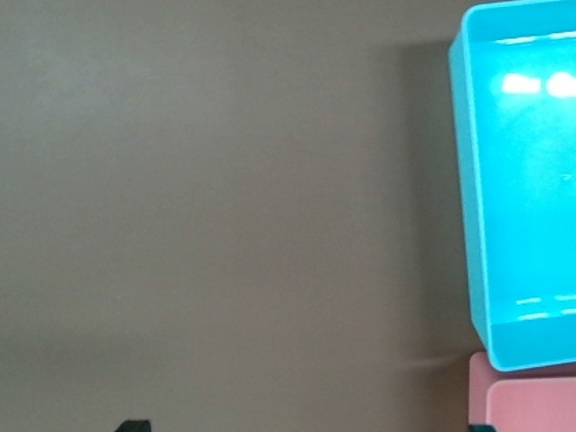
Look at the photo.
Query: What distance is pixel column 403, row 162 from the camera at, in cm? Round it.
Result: around 55 centimetres
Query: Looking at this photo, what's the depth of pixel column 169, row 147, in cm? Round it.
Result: around 56 centimetres
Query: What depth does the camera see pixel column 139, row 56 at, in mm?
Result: around 558 millimetres
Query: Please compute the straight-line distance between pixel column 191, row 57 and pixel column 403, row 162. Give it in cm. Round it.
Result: around 24 centimetres
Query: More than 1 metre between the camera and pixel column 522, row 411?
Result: no
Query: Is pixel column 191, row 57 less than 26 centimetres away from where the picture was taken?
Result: no
